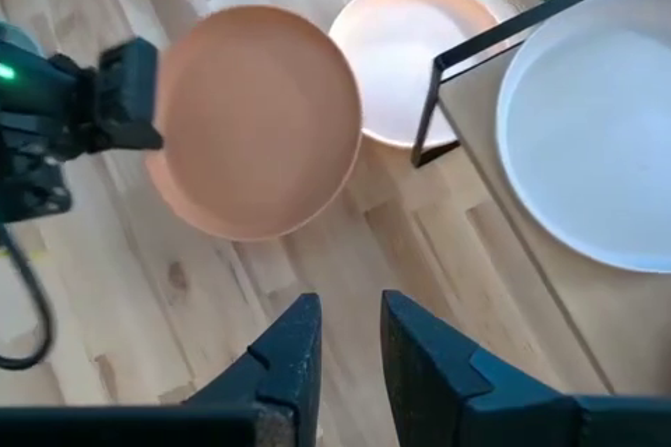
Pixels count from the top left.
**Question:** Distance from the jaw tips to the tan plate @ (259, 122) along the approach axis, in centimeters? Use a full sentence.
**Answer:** The approach-axis offset between the TCP and the tan plate @ (259, 122) is 29.5 cm.

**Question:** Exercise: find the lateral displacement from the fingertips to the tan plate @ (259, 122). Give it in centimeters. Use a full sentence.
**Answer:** Relative to the jaws, the side-to-side position of the tan plate @ (259, 122) is 5.3 cm left.

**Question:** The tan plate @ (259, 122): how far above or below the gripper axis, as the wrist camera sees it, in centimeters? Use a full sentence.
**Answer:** In the wrist view, the vertical jog that puts the tool tip in line with the tan plate @ (259, 122) is 1.0 cm up.

